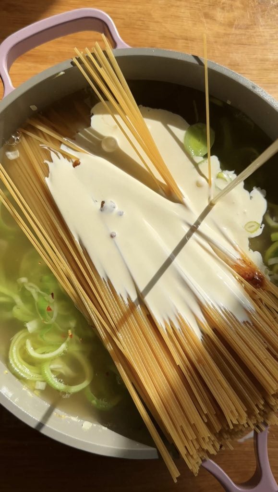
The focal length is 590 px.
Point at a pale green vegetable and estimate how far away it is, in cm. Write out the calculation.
Position in the image: (198, 140)
Edges: (194, 156), (202, 123)
Size in the image = sqrt((202 - 194)^2 + (156 - 123)^2) = 34 px
Real size: about 2.9 cm
Depth = focal length * real size / size in the image = 590 * 2.9 / 34 = 50.3 cm
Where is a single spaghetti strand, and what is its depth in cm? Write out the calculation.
Position in the image: (208, 116)
Edges: (203, 33), (210, 200)
Size in the image = sqrt((210 - 203)^2 + (200 - 33)^2) = 167 px
Real size: about 12.9 cm
Depth = focal length * real size / size in the image = 590 * 12.9 / 167 = 45.6 cm
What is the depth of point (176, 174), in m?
0.487
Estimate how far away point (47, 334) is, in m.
0.473
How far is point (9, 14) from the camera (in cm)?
53.2
